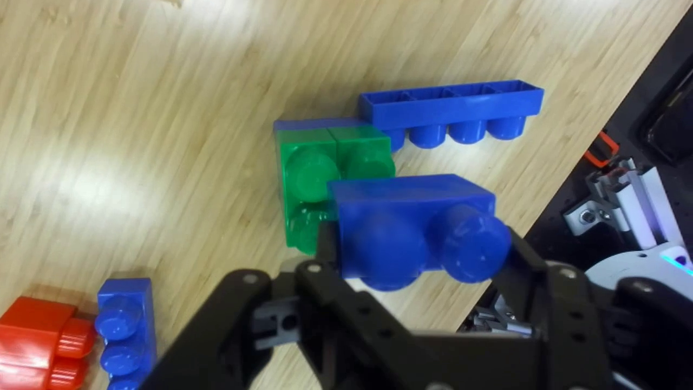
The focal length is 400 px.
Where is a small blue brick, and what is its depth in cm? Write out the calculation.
Pixel: (477, 107)
Edges: (450, 85), (454, 139)
Span in pixels = sqrt((454 - 450)**2 + (139 - 85)**2) = 54 px
Physical span ~ 3.9 cm
Depth = focal length * physical span / span in pixels = 400 * 3.9 / 54 = 28.9 cm
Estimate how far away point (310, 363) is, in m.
0.118
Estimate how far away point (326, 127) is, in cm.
24.3
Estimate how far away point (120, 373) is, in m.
0.283
